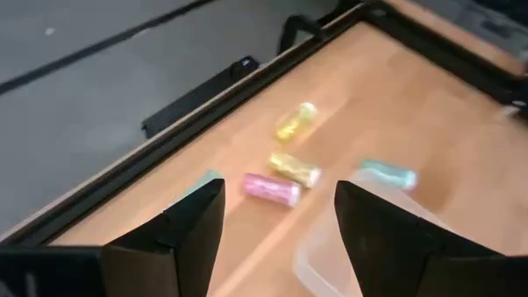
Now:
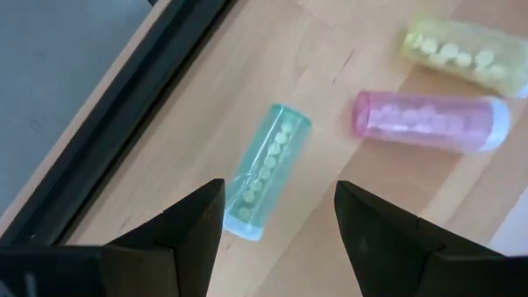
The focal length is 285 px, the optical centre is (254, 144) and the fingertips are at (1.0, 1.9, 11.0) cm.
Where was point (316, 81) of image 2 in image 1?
[230, 168]
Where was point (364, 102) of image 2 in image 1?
[247, 177]
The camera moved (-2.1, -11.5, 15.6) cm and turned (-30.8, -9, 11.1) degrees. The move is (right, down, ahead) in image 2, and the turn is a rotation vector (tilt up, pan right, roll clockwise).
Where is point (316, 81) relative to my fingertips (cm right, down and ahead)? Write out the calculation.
Match in image 1: (230, 168)
Lens distortion: small
Corrected for the turn = (230, 168) rotated by (30.8, 9, -11.1) degrees = (265, 6)
Shift in y = 6 - 81 = -75 px
Pixels from centre = 6 - 144 = -138 px
Depth = (focal length * move down - pixels from centre * move ahead) / shift = (285 * (-11.5) - (-138) * 15.6) / (-75) = (-3277.5 - (-2152.8)) / (-75) = -1124.7 / (-75) = 15.0 cm
Right of the camera = (x - centre x) * depth / focal length = (316 - 254) * 15.0 / 285 = 3.3 cm
Down from the camera = (y - centre y) * depth / focal length = (81 - 144) * 15.0 / 285 = -3.3 cm
Offset = (right, down, depth) - fingertips = (3.3, -3.3, 15.0) - (1.0, 1.9, 11.0) = (2.3, -5.2, 4.0) cm
Between the fingers? no
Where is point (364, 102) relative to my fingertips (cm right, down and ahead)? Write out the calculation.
Match in image 1: (247, 177)
Lens distortion: small
Corrected for the turn = (247, 177) rotated by (30.8, 9, -11.1) degrees = (285, 12)
Shift in y = 12 - 102 = -90 px
Pixels from centre = 12 - 144 = -132 px
Depth = (focal length * move down - pixels from centre * move ahead) / shift = (285 * (-11.5) - (-132) * 15.6) / (-90) = (-3277.5 - (-2059.2)) / (-90) = -1218.3 / (-90) = 13.5 cm
Right of the camera = (x - centre x) * depth / focal length = (364 - 254) * 13.5 / 285 = 5.2 cm
Down from the camera = (y - centre y) * depth / focal length = (102 - 144) * 13.5 / 285 = -2.0 cm
Offset = (right, down, depth) - fingertips = (5.2, -2.0, 13.5) - (1.0, 1.9, 11.0) = (4.2, -3.9, 2.5) cm
Between the fingers? no
